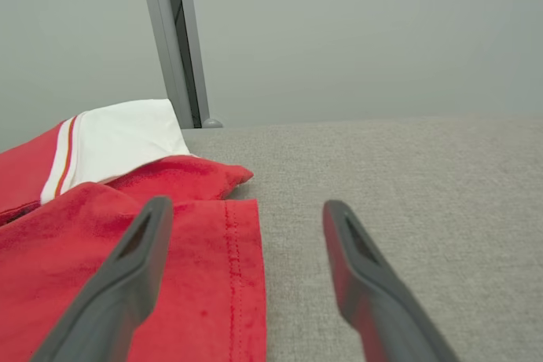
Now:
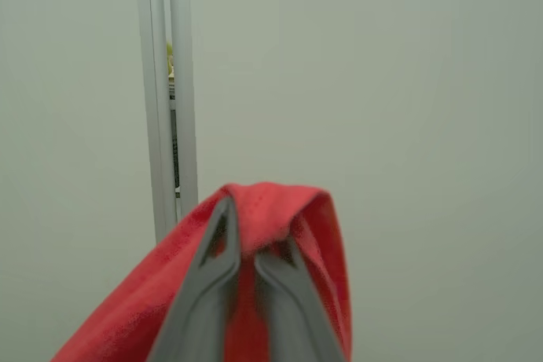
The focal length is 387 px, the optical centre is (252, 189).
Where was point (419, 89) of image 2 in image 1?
out of view
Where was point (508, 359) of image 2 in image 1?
[519, 57]
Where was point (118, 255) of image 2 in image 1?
out of view
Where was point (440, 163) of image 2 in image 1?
out of view
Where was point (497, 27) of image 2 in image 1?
out of view
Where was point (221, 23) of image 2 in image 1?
out of view
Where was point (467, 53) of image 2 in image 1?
out of view
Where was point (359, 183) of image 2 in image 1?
out of view
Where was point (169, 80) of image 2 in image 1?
out of view
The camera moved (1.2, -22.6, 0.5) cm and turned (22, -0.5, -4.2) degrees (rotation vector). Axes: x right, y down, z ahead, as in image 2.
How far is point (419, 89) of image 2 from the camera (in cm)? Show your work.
Same point in image 1: out of view, so can't triangulate
Estimated depth ≈ 57.8 cm
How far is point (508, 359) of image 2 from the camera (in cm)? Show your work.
Same point in image 1: (519, 57)
Lens distortion: too large to triangulate
Estimated depth ≈ 64.2 cm
